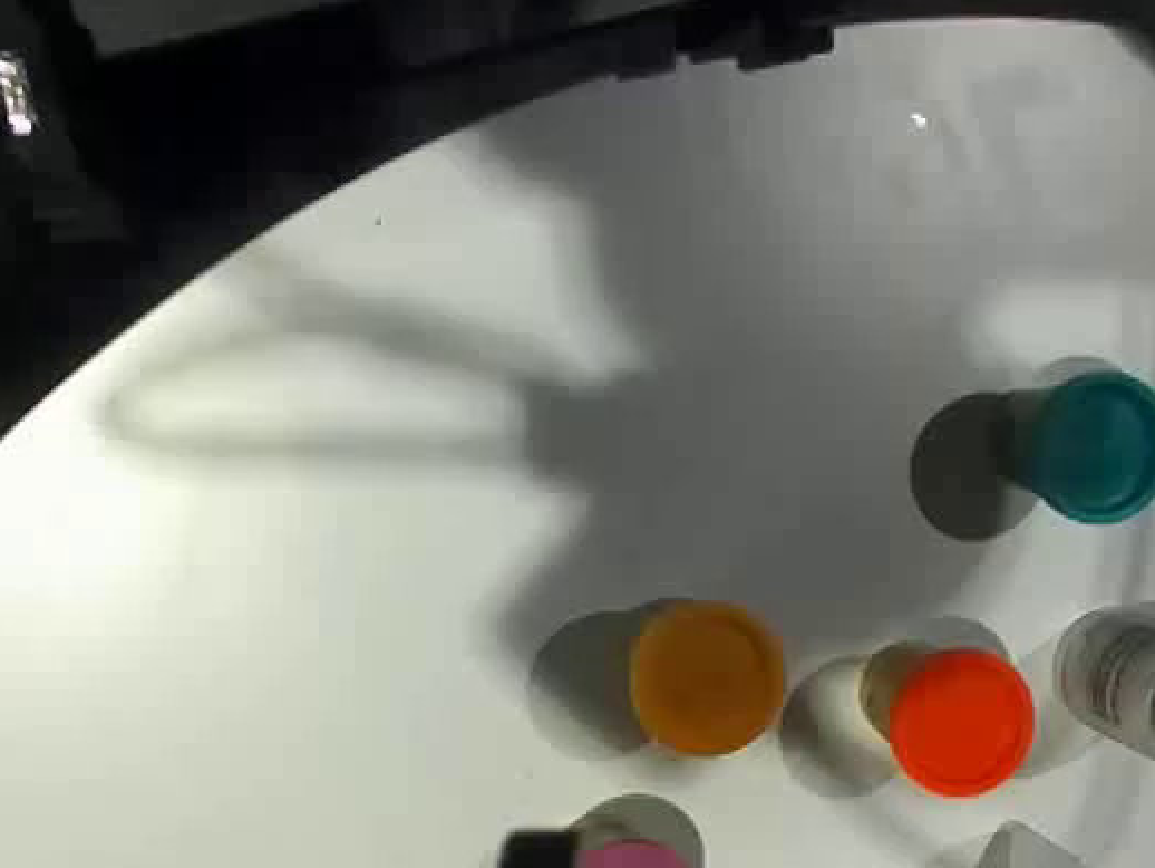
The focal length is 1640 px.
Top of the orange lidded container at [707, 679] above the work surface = 0.064 m.
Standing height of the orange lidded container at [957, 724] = 0.065 m.
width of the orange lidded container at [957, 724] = 0.053 m.
